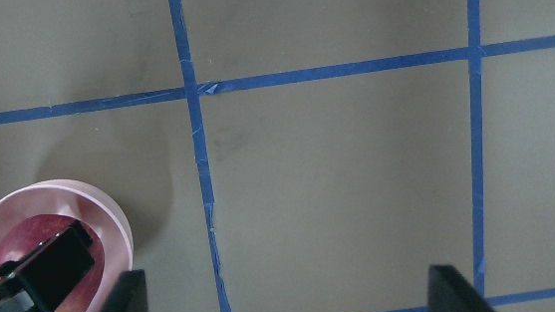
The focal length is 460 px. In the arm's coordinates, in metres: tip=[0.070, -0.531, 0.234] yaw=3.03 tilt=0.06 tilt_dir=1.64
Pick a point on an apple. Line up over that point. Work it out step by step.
Apple: at (36, 229)
Where the gripper would land: (263, 136)
Error right in the picture ≈ -0.173 m
Error up in the picture ≈ -0.056 m
Picture right, in the arm's axes = (cos(yaw), sin(yaw)) = (cos(3.03), sin(3.03)) = (-0.994, 0.111)
Picture up, in the arm's axes = (-sin(yaw), cos(yaw)) = (-0.111, -0.994)
Move = error right × picture right + error up × picture up = -0.173 × (-0.994, 0.111) + (-0.056) × (-0.111, -0.994) = (0.178, 0.036) m
Target = tip + move = (0.070, -0.531) + (0.178, 0.036) = (0.248, -0.495) m
Length of the move = √(0.178² + 0.036²) = 0.182 m
Lined up already (within 0.02 m)? 0.182 ≥ 0.02, so no
